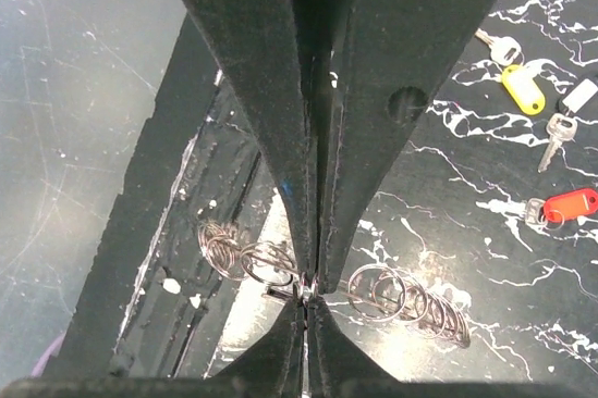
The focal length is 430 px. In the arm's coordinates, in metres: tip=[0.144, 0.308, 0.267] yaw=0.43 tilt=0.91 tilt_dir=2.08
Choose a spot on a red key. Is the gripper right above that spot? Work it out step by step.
Red key: at (583, 202)
Where the gripper would land: (336, 284)
Error right in the image ≈ 0.218 m
Error up in the image ≈ 0.074 m
Image right, in the arm's axes = (cos(yaw), sin(yaw)) = (cos(0.43), sin(0.43)) = (0.909, 0.417)
Image up, in the arm's axes = (-sin(yaw), cos(yaw)) = (-0.417, 0.909)
Move = error right × image right + error up × image up = 0.218 × (0.909, 0.417) + 0.074 × (-0.417, 0.909) = (0.167, 0.158) m
Goal = tip + move = (0.144, 0.308) + (0.167, 0.158) = (0.311, 0.466) m
Distance to move = √(0.167² + 0.158²) = 0.230 m
Lined up (within 0.02 m)? 0.230 ≥ 0.02, so no
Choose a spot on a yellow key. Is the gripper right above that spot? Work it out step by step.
Yellow key: at (517, 78)
Where the gripper would land: (336, 284)
Error right in the image ≈ 0.163 m
Error up in the image ≈ 0.185 m
Image right, in the arm's axes = (cos(yaw), sin(yaw)) = (cos(0.43), sin(0.43)) = (0.909, 0.417)
Image up, in the arm's axes = (-sin(yaw), cos(yaw)) = (-0.417, 0.909)
Move = error right × image right + error up × image up = 0.163 × (0.909, 0.417) + 0.185 × (-0.417, 0.909) = (0.071, 0.236) m
Goal = tip + move = (0.144, 0.308) + (0.071, 0.236) = (0.215, 0.544) m
Distance to move = √(0.071² + 0.236²) = 0.246 m
Lined up (within 0.02 m)? 0.246 ≥ 0.02, so no
